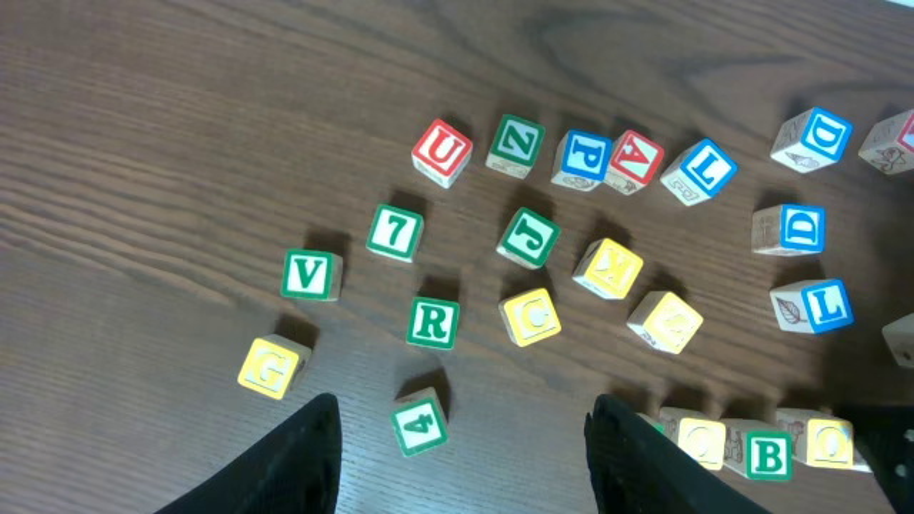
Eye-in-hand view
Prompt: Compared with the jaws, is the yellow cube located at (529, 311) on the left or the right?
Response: right

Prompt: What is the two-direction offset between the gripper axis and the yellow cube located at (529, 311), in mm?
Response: right 44, down 89

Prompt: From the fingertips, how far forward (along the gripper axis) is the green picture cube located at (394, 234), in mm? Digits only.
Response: 200

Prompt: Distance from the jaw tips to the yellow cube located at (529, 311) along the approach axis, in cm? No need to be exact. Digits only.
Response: 18

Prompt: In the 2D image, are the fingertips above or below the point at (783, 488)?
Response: above

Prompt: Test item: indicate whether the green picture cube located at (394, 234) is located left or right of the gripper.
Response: left

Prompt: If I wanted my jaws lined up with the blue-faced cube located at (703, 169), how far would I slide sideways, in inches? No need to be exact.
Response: right 6

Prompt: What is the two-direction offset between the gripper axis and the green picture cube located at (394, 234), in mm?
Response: left 41, down 45

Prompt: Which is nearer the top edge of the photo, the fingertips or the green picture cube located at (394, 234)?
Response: the green picture cube located at (394, 234)

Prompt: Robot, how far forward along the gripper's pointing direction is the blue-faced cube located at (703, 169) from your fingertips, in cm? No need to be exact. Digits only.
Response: 23

